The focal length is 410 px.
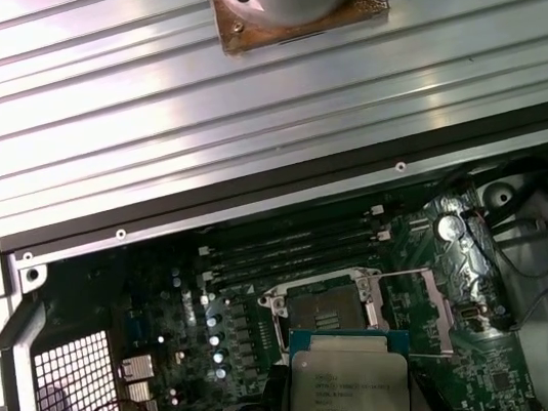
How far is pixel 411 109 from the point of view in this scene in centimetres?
36.2

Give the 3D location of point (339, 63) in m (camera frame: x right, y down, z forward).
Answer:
(0.061, -0.132, 0.372)

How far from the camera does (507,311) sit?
1.015 ft

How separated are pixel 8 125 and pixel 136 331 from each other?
0.242m

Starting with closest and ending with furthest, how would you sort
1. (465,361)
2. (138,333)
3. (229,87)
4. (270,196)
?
(270,196) < (465,361) < (138,333) < (229,87)

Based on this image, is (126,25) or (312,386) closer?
(312,386)

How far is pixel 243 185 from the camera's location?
195mm

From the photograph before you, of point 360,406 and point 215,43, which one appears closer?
point 360,406

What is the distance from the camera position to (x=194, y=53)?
390 mm

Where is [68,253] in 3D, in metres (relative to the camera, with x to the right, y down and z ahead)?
(-0.101, 0.024, 0.205)

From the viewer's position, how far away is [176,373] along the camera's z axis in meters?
0.341

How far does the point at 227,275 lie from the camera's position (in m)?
0.340

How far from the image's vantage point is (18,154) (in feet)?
1.328

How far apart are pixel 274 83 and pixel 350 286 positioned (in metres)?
0.196

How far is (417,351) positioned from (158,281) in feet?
0.719

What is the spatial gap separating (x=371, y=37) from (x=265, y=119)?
0.124m

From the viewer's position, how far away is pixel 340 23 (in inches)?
14.38

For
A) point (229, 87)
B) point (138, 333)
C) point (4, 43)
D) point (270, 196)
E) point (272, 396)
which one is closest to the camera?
point (272, 396)

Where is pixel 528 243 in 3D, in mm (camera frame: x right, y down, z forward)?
(210, 31, 325)

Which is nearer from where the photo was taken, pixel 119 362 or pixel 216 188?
pixel 216 188

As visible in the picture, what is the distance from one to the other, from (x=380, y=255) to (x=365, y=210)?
3.8 cm

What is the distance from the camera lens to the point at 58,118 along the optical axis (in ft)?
1.319

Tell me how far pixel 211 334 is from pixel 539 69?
1.215ft
